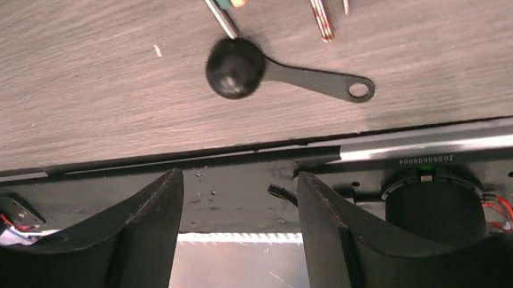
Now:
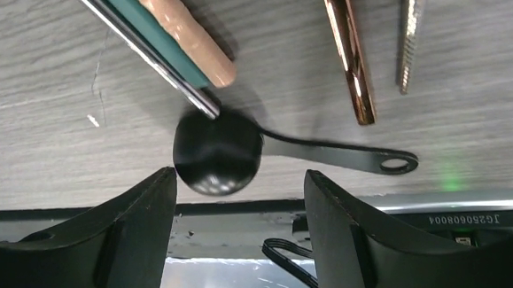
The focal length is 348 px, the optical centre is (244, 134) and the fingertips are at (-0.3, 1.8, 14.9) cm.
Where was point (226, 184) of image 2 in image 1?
[238, 88]
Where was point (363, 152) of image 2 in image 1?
[334, 77]
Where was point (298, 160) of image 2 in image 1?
[291, 89]
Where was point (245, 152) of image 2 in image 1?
[253, 68]
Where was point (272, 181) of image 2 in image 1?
[274, 115]
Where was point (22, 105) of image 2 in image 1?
[117, 37]
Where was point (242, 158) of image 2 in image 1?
[250, 71]
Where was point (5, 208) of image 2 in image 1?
[72, 161]
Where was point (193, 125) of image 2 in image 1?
[220, 46]
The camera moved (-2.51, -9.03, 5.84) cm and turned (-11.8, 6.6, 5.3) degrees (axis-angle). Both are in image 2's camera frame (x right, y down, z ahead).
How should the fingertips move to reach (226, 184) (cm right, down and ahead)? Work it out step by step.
In image 1: (238, 88)
Lens distortion: small
Without the rotation = (238, 88) rotated by (11.8, -6.6, -5.3) degrees = (188, 14)
Shift in y = 14 - 184 = -170 px
Pixels from centre = 14 - 134 = -120 px
Depth = (focal length * move down - pixels from centre * move ahead) / shift = (348 * (-9.03) - (-120) * 5.84) / (-170) = (-3142.44 - (-700.8)) / (-170) = -2441.64 / (-170) = 14.4 cm
Right of the camera = (x - centre x) * depth / focal length = (226 - 244) * 14.4 / 348 = -0.7 cm
Down from the camera = (y - centre y) * depth / focal length = (184 - 134) * 14.4 / 348 = 2.1 cm
From the fingertips = (right, down, depth) - fingertips = (-0.7, 2.1, 14.4) - (-0.3, 1.8, 14.9) = (-0.4, 0.3, -0.5) cm
Between the fingers? yes
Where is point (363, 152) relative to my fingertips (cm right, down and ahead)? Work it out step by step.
In image 1: (334, 77)
Lens distortion: small
Without the rotation = (334, 77) rotated by (11.8, -6.6, -5.3) degrees = (287, -5)
Shift in y = -5 - 152 = -157 px
Pixels from centre = -5 - 134 = -139 px
Depth = (focal length * move down - pixels from centre * move ahead) / shift = (348 * (-9.03) - (-139) * 5.84) / (-157) = (-3142.44 - (-811.76)) / (-157) = -2330.68 / (-157) = 14.8 cm
Right of the camera = (x - centre x) * depth / focal length = (363 - 244) * 14.8 / 348 = 5.1 cm
Down from the camera = (y - centre y) * depth / focal length = (152 - 134) * 14.8 / 348 = 0.8 cm
From the fingertips = (right, down, depth) - fingertips = (5.1, 0.8, 14.8) - (-0.3, 1.8, 14.9) = (5.4, -1.0, -0.1) cm
Between the fingers? no
